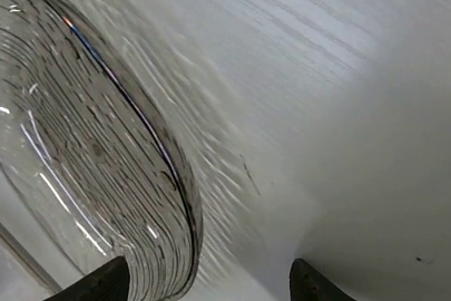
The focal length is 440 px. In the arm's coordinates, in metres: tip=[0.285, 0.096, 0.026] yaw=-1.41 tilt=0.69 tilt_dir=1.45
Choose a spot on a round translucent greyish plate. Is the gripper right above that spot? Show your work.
Round translucent greyish plate: pixel (78, 138)
Spot straight below the gripper: (240, 239)
Gap right in the image ~ -0.093 m
Gap up in the image ~ 0.009 m
Image right, in the arm's axes = (cos(yaw), sin(yaw)) = (cos(-1.41), sin(-1.41)) = (0.160, -0.987)
Image up, in the arm's axes = (-sin(yaw), cos(yaw)) = (0.987, 0.160)
Move = gap right * image right + gap up * image up = -0.093 * (0.160, -0.987) + 0.009 * (0.987, 0.160) = (-0.006, 0.093) m
Goal = tip + move = (0.285, 0.096) + (-0.006, 0.093) = (0.279, 0.189) m
Length of the move = sqrt((-0.006)**2 + 0.093**2) = 0.093 m
Lined up (within 0.02 m)? 0.093 >= 0.02, so no
